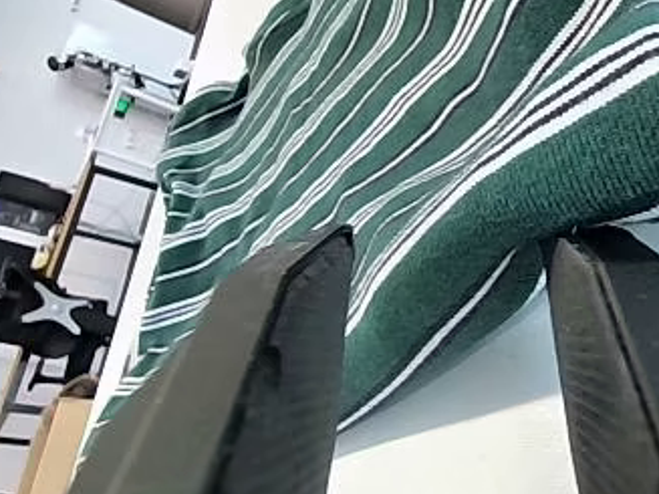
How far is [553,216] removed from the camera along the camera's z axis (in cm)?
8.5

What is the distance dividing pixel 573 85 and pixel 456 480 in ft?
0.285

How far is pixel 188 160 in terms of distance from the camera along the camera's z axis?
44.1cm

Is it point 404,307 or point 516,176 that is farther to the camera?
point 404,307

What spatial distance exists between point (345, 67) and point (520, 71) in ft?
0.418

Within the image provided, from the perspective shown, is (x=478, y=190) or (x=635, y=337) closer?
(x=635, y=337)

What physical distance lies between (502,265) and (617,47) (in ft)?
0.126

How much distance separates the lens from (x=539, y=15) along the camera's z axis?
0.130 metres

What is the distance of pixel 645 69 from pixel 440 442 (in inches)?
3.75

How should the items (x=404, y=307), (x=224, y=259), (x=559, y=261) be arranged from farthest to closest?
(x=224, y=259) → (x=404, y=307) → (x=559, y=261)

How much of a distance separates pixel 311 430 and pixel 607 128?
55mm

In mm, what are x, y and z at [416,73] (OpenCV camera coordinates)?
(28, -57, 195)

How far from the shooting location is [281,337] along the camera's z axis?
0.069m

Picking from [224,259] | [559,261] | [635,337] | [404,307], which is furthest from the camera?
[224,259]

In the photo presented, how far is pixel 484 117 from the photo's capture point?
0.151 m

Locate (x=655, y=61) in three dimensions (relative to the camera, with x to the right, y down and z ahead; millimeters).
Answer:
(41, -23, 71)

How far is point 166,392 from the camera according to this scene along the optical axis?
0.064 m

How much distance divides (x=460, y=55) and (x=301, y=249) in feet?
0.370

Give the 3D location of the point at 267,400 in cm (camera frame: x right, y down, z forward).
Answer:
(-0.6, 1.6, 6.5)

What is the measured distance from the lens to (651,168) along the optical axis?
7.4cm

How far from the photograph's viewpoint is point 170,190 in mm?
429

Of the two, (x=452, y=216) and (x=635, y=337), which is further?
(x=452, y=216)

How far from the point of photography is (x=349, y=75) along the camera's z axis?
24.7 cm
